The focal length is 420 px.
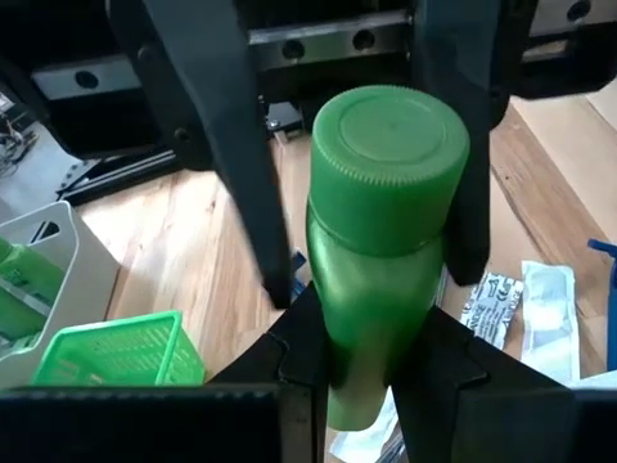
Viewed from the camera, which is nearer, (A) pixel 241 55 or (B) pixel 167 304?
(A) pixel 241 55

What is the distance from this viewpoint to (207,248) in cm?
41.3

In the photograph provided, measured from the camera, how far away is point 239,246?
396 millimetres

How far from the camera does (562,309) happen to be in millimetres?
237

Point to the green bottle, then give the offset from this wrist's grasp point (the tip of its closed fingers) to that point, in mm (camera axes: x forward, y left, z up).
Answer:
(379, 243), offset (-47, 3, 18)

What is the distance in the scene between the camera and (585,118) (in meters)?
0.34

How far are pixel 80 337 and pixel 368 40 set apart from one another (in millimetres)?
294

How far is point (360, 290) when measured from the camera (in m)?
0.07

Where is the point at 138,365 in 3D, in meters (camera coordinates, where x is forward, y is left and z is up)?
(0.320, 0.130, -0.103)

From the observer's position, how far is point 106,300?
1.335ft

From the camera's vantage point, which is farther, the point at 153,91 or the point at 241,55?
the point at 153,91

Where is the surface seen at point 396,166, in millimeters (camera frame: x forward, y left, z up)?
(54, -11, 8)

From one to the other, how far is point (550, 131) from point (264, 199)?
351mm

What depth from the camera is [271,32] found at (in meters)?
0.12

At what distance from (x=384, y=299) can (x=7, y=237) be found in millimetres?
493

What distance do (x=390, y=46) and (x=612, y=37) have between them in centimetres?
6.8

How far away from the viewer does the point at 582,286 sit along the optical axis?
0.24 meters

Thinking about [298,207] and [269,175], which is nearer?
[269,175]
